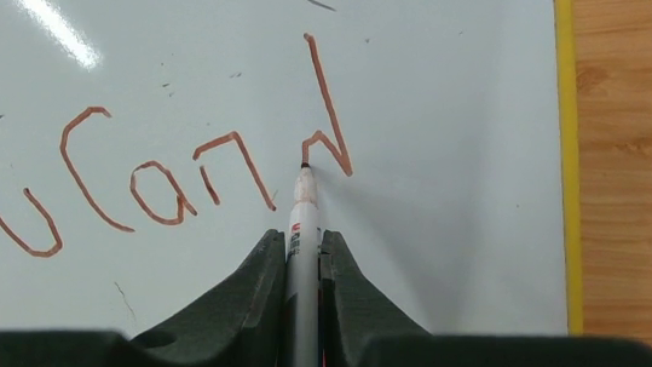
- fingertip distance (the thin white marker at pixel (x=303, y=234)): 8 mm
